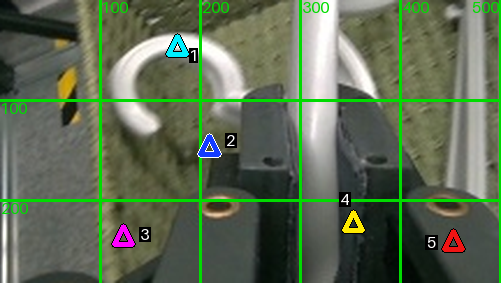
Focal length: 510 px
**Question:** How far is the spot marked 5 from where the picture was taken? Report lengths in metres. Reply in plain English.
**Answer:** The camera is separated from the spot marked 5 by 0.067 metres.

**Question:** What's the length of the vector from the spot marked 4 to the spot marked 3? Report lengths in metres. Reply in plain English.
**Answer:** The vector from the spot marked 4 to the spot marked 3 has a length of 0.120 metres.

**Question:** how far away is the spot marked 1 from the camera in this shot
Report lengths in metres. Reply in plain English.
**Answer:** The spot marked 1 has a depth from the camera of 0.254 metres.

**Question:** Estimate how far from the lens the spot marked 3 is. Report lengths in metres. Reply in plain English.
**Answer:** From the viewpoint of this photo, the spot marked 3 is 0.184 metres away.

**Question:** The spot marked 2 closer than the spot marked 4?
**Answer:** no

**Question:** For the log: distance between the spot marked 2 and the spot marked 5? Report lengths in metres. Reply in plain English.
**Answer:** The spot marked 2 and the spot marked 5 sit about 0.258 metres from each other.

